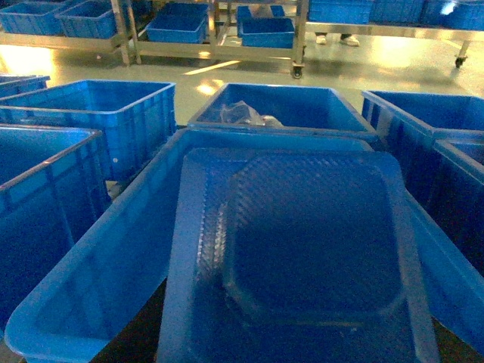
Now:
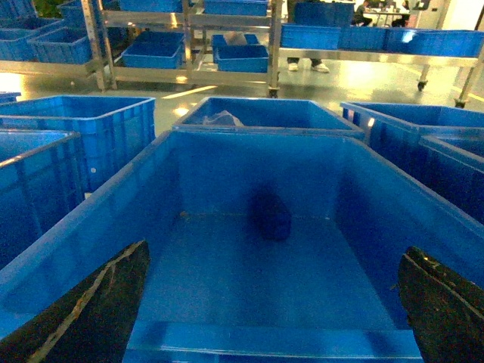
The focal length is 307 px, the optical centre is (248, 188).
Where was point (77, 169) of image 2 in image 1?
[99, 166]
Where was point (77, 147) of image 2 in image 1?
[99, 143]
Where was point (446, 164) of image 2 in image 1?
[457, 174]
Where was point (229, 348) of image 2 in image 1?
out of view
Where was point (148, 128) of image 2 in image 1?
[168, 114]
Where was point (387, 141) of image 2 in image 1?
[404, 139]
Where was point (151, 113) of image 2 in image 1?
[171, 98]
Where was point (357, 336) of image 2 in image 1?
out of view
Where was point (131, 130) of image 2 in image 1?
[151, 119]
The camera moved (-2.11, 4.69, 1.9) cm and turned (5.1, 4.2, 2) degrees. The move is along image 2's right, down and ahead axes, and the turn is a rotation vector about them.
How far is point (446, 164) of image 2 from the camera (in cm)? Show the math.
Same point in image 1: (457, 174)
Lens distortion: small
Without the rotation = (457, 174) rotated by (-5.1, -4.2, -2) degrees = (425, 195)
Shift in y = 195 - 164 = 31 px
Pixels from centre = 195 - 188 = 7 px
Depth = (focal length * move down - pixels from centre * move ahead) / shift = (307 * 4.69 - 7 * 1.9) / 31 = (1439.83 - 13.3) / 31 = 1426.53 / 31 = 46.0 cm
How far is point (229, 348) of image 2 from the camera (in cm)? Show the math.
Same point in image 1: out of view, so can't triangulate
Depth ~ 14.1 cm
